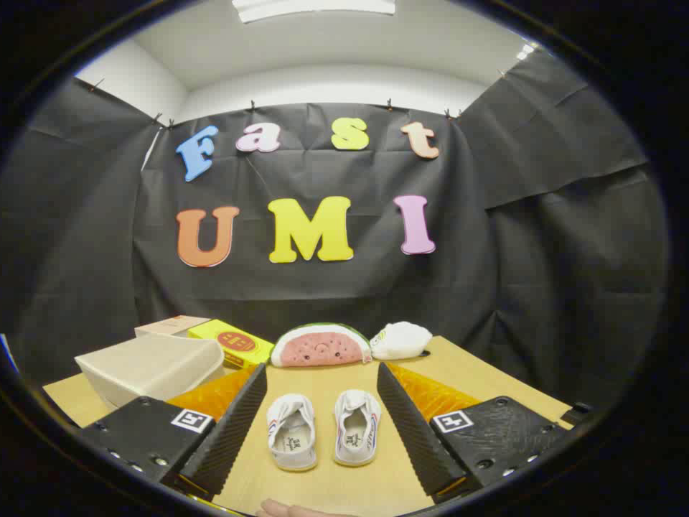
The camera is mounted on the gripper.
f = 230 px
What depth would a depth sensor at the camera report for the spot at pixel (326, 231)?
97.0 centimetres
Let me know the depth of the spot at pixel (441, 339).
79.0 centimetres
Determine whether the spot at pixel (402, 179) is positioned at a distance of less than 240 centimetres from the camera. True or false?
true
Give me the range from the camera to the spot at pixel (438, 311).
94.8 centimetres
